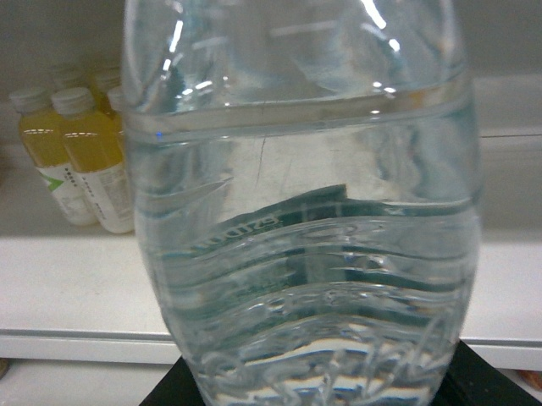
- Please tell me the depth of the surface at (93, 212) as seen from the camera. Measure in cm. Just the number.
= 45.7
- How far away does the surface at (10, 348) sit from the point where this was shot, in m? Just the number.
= 0.350
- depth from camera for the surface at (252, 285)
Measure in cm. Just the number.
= 8.5
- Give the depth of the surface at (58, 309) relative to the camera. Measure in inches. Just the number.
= 14.5
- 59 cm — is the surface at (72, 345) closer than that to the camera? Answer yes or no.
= Yes.
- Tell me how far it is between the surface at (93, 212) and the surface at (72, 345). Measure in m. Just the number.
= 0.181
